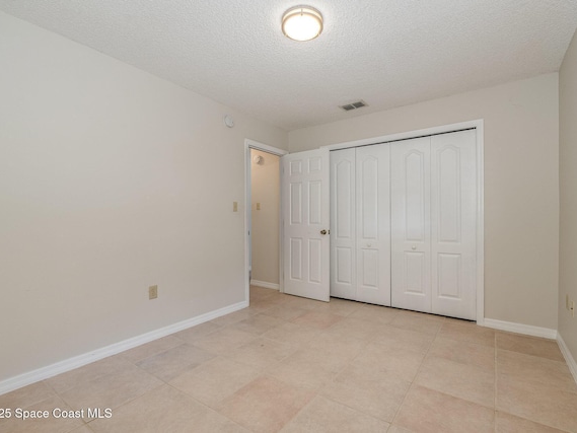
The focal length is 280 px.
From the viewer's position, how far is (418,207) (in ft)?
10.8

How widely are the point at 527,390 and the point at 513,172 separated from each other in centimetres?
192

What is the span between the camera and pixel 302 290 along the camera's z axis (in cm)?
401

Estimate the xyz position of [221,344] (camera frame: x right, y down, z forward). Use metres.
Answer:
(-0.59, 1.14, 2.54)

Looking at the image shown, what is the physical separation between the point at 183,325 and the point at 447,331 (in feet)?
8.66

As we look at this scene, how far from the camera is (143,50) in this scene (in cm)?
233

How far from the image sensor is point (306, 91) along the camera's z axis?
301cm

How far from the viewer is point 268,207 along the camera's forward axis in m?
4.63

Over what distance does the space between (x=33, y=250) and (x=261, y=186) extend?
3094mm

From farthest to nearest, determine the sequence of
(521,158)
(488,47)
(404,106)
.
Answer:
1. (404,106)
2. (521,158)
3. (488,47)

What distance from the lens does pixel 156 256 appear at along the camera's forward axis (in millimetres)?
2725

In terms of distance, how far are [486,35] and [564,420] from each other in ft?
8.22

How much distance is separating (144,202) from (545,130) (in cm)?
375

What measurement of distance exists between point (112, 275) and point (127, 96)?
154cm

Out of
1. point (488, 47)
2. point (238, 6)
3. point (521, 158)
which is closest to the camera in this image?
point (238, 6)

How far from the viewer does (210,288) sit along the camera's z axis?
3.20m

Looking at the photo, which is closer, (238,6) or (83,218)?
(238,6)

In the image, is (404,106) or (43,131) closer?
(43,131)

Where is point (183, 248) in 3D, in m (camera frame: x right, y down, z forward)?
(-1.07, 0.33, 2.94)

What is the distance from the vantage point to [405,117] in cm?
334

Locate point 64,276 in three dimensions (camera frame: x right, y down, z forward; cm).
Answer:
(-166, 44, 217)

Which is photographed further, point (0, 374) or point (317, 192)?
point (317, 192)

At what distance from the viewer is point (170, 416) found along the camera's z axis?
63.7 inches
